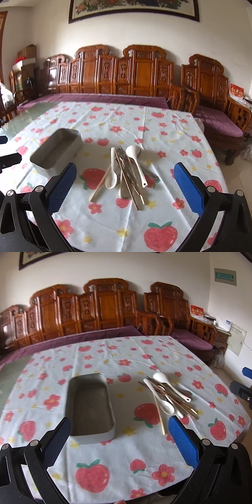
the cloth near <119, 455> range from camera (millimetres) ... 234
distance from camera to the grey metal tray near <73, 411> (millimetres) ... 324
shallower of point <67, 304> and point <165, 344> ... point <165, 344>
